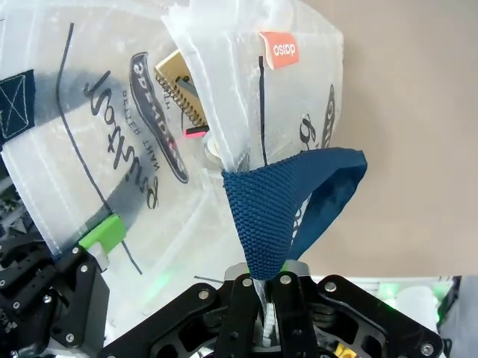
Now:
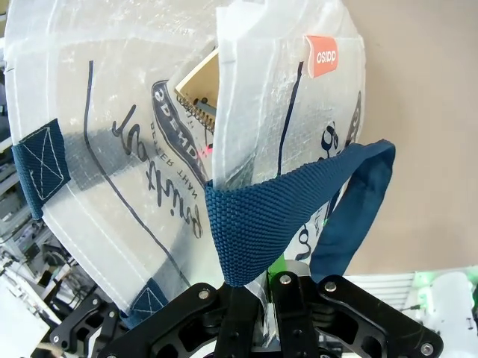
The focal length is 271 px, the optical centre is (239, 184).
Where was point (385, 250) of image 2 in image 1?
[349, 253]
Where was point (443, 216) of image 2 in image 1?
[410, 222]
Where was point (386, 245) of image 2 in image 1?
[351, 247]
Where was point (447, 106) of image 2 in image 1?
[421, 110]
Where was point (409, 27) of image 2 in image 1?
[390, 31]
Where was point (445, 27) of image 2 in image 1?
[426, 34]
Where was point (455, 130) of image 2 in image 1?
[427, 136]
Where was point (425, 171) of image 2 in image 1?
[394, 173]
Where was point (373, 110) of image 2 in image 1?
[347, 107]
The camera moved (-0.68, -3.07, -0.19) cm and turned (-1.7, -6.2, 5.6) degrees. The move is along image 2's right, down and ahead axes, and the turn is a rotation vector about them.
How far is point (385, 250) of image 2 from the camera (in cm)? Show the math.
Same point in image 1: (349, 253)
Lens distortion: too large to triangulate
Depth by eye ≈ 41.2 cm
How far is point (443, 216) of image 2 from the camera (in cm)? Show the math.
Same point in image 1: (410, 222)
Lens distortion: too large to triangulate
Depth by eye ≈ 34.7 cm
